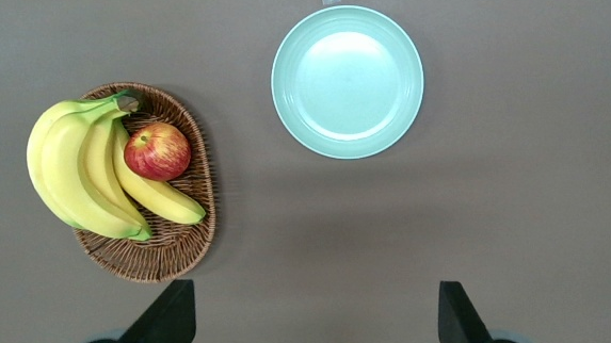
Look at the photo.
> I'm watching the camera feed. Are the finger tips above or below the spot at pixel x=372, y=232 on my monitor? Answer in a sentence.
The finger tips appear below the spot at pixel x=372, y=232 in the picture.
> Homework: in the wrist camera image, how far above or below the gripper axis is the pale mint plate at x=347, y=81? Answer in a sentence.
Go 97 millimeters up.
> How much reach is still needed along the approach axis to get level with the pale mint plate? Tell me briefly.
398 millimeters.
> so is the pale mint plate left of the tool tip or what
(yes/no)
no
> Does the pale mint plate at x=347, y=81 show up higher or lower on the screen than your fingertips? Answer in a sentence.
The pale mint plate at x=347, y=81 is higher in the photo.
